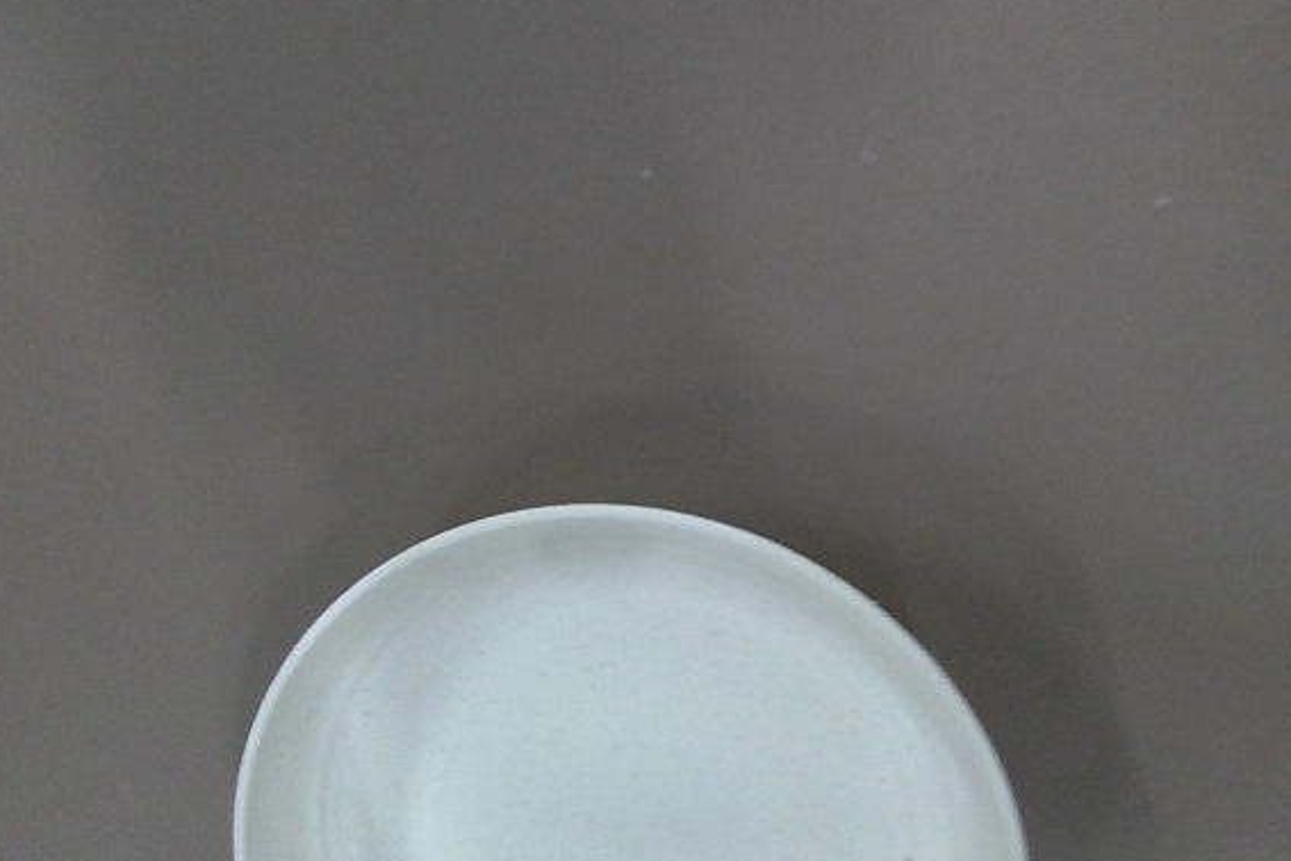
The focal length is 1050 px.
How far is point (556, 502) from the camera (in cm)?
26.5
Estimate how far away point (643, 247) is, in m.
0.246
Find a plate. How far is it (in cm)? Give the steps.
Location: (561, 777)
Edge pixels: (244, 753), (996, 753)
Size in pixels = 996 - 244 = 752 px
Physical size ≈ 18.6 cm
Depth = focal length · physical size / size in pixels = 1050 · 18.6 / 752 = 26.0 cm
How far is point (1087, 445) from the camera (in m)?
0.251
